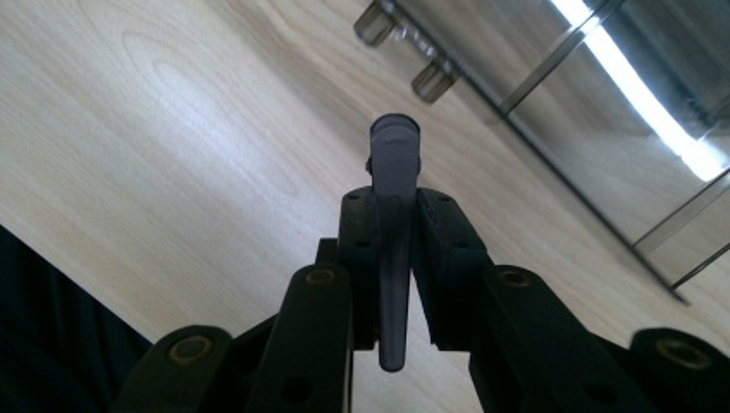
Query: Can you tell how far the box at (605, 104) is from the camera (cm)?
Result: 19 cm
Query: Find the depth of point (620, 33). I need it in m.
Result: 0.19 m
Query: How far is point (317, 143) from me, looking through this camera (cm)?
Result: 21 cm
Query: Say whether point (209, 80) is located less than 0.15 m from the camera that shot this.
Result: No
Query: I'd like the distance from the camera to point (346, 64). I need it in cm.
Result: 20 cm
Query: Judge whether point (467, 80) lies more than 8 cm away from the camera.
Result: Yes
